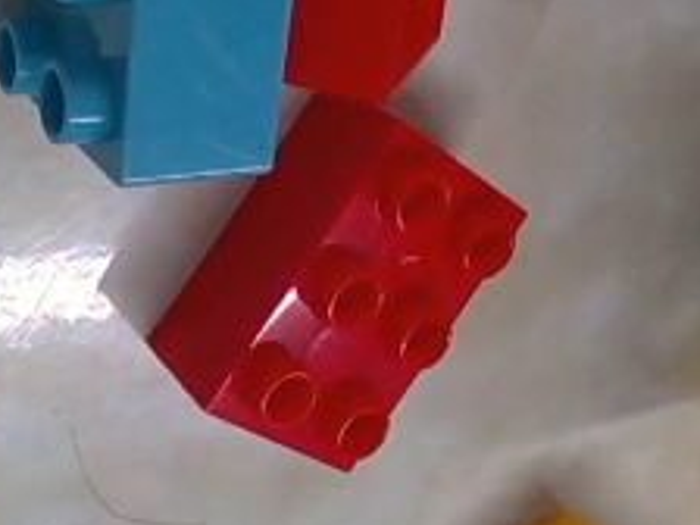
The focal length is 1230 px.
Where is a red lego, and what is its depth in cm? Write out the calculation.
Position in the image: (351, 260)
Edge pixels: (244, 423), (434, 144)
Size in pixels = √((434 − 244)² + (423 − 144)²) = 338 px
Real size ≈ 4.6 cm
Depth = focal length × real size / size in pixels = 1230 × 4.6 / 338 = 16.7 cm
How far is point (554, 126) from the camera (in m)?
0.206
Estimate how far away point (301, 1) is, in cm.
13.7
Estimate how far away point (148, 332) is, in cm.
18.1
